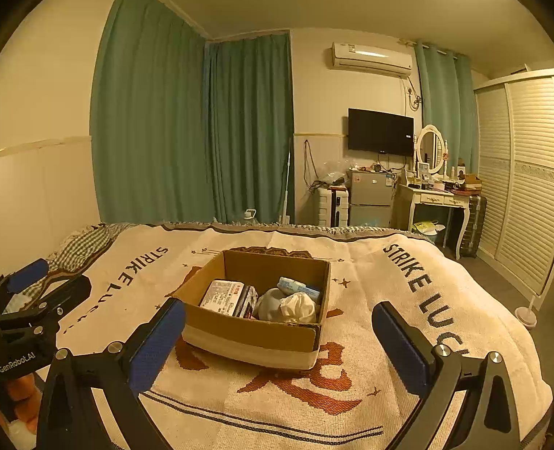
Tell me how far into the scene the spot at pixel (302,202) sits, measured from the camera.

2.36 m

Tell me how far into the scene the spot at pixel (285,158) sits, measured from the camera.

2.32 m

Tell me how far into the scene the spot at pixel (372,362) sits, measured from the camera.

0.28 m

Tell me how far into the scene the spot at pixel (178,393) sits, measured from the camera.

0.24 m

